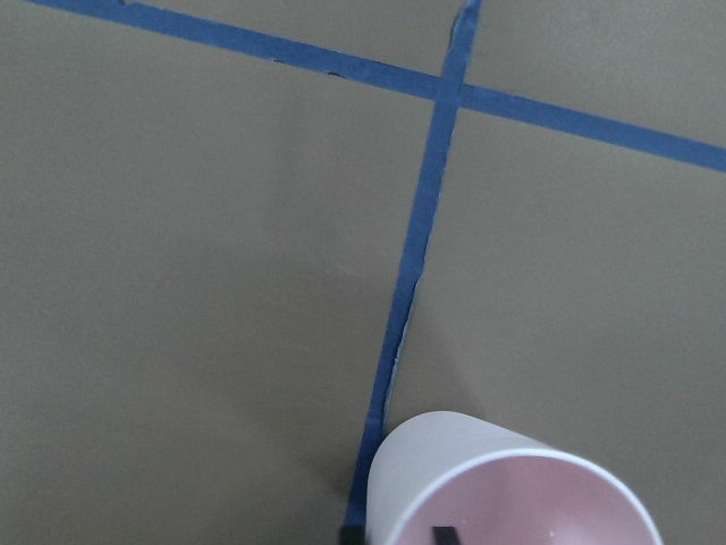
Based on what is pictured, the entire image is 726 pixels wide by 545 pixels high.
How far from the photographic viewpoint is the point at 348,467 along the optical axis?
21.0 centimetres

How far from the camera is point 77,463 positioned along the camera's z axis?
0.203 meters

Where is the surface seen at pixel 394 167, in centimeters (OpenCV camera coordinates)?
(1.2, -4.4, 21.4)

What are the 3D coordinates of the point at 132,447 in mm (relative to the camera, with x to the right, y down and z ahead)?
(-90, 67, 205)

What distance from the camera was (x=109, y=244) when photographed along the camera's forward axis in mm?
206

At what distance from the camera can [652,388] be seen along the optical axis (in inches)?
8.60

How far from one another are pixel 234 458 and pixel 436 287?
104 millimetres

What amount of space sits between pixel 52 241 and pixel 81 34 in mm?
82

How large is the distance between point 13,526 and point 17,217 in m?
0.119

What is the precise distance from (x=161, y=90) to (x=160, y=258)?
0.066 meters

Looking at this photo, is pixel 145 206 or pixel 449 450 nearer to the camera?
pixel 449 450

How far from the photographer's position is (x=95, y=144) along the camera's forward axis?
206 mm

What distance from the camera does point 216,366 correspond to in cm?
20.7

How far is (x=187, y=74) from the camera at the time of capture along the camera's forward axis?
209mm

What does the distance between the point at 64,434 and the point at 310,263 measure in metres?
0.115

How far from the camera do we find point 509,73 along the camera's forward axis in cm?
21.7

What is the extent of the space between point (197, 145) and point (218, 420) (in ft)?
0.356

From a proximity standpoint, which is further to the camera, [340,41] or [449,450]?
[340,41]

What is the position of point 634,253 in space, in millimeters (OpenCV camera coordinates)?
(113, -9, 219)

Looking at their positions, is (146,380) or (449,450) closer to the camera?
(449,450)

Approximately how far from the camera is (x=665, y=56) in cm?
22.2
